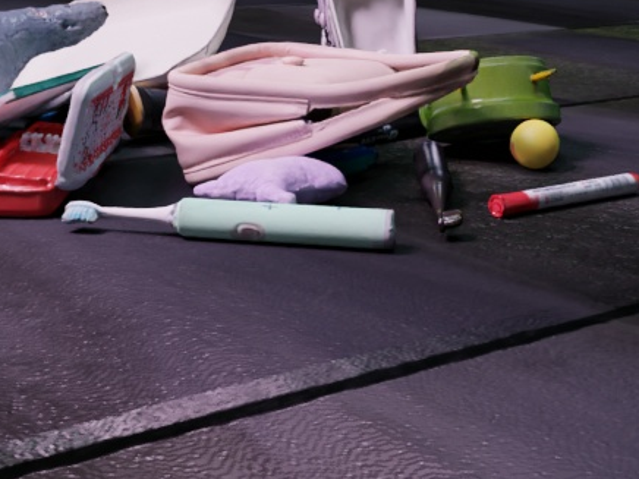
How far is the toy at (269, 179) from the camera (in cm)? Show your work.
Edge pixels: (194, 187), (346, 186)
Real span ≈ 10.8 cm
Span in pixels = √((346 − 194)² + (187 − 186)²) = 152 px
Focal length ≈ 1340 px
Distance from the camera = focal length × real span / span in pixels = 1340 × 10.8 / 152 = 95.2 cm
